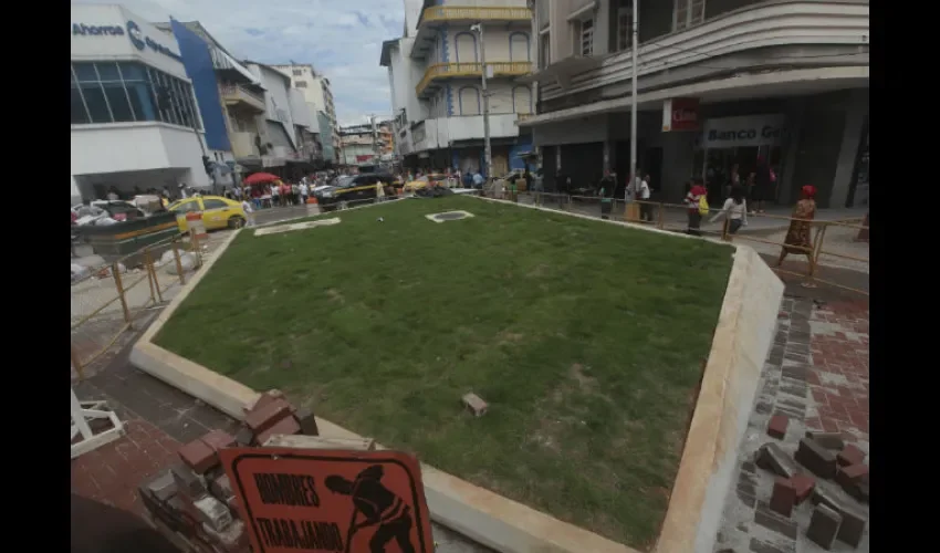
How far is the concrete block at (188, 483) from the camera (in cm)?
345.5
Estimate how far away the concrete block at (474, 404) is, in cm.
446.1
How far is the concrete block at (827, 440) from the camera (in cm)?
437.5
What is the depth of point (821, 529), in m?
3.414
